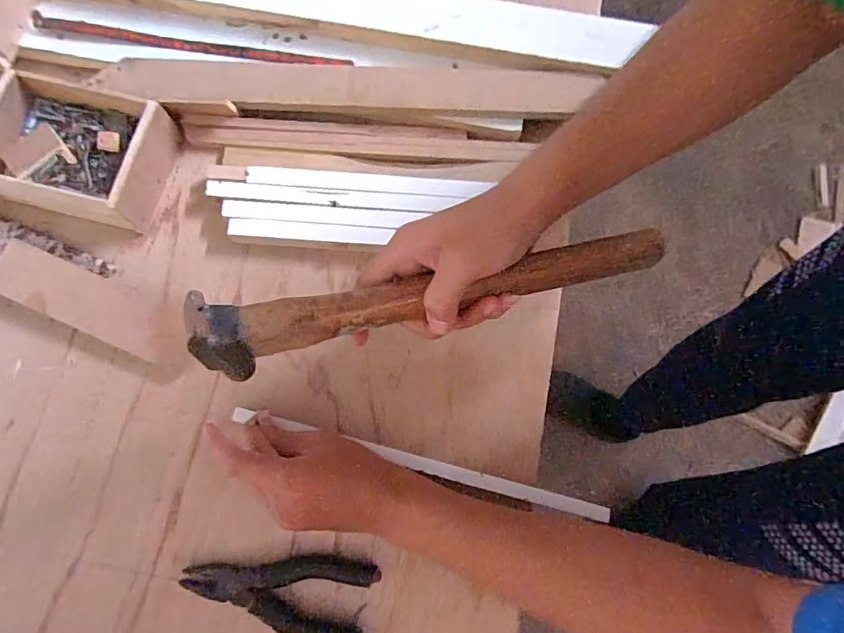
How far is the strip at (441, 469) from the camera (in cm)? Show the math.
Opposite edges: (232, 416), (609, 518)
Actual size ≈ 30.2 cm
Size in the image = √((609 - 232)² + (518 - 416)²) = 391 px
Focal length ≈ 490 px
Distance from the camera = focal length × actual size / size in the image = 490 × 30.2 / 391 = 37.8 cm
